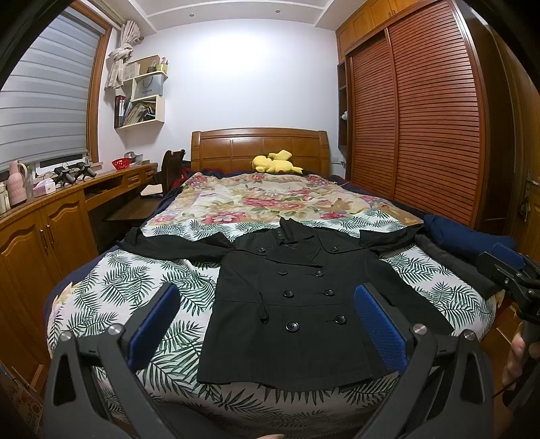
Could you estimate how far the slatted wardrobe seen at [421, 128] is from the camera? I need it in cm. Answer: 86.4
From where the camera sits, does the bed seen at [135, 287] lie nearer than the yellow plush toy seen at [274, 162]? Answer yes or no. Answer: Yes.
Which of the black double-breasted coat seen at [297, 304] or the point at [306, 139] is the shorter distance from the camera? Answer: black double-breasted coat seen at [297, 304]
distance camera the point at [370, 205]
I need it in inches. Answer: 39.6
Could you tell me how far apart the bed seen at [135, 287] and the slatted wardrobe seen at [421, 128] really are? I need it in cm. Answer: 148.5
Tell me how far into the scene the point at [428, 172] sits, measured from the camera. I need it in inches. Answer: 34.9
